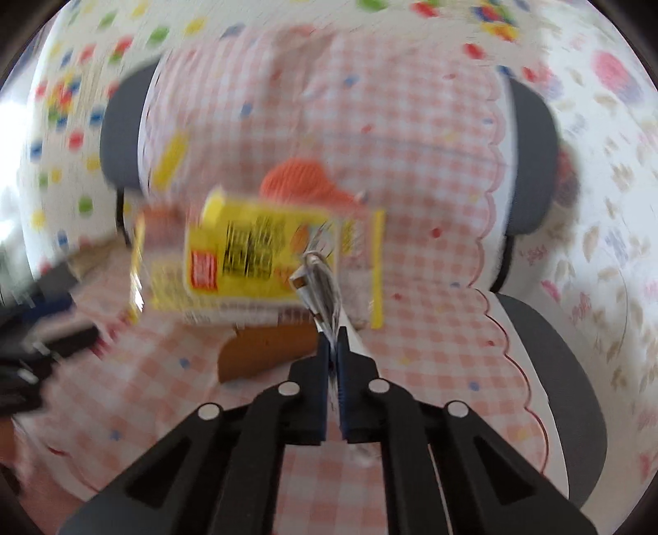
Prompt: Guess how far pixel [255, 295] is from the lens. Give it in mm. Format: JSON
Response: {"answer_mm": 195}

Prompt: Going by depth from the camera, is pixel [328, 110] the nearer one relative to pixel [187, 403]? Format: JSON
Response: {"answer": false}

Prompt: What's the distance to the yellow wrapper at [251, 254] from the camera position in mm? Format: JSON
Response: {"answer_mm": 192}

